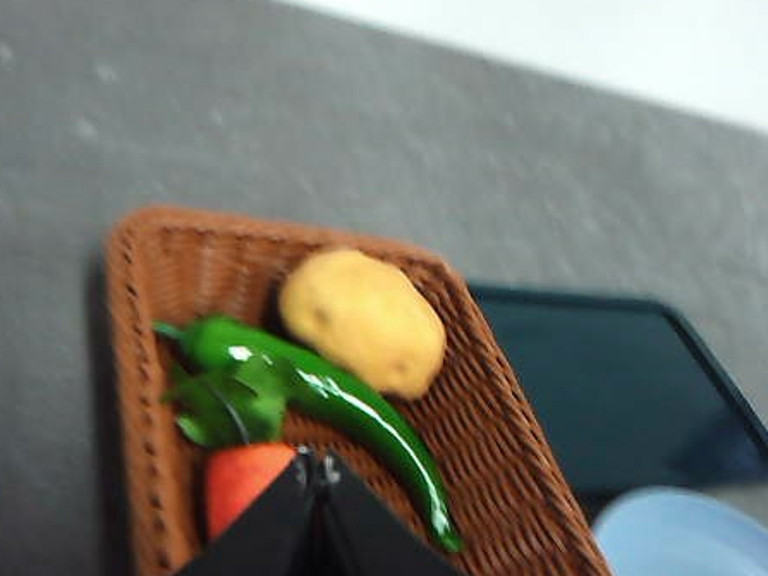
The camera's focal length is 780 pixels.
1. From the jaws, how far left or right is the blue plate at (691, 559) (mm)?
209 millimeters to the right
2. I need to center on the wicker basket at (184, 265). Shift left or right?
left
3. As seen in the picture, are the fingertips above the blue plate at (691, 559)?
yes
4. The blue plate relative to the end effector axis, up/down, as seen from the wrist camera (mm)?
208 millimeters down
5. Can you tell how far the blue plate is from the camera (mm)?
438 millimeters
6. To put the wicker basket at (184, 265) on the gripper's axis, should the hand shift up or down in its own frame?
down
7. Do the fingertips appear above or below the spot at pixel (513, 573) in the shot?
above
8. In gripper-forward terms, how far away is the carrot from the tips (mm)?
150 millimeters
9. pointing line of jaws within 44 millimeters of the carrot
no
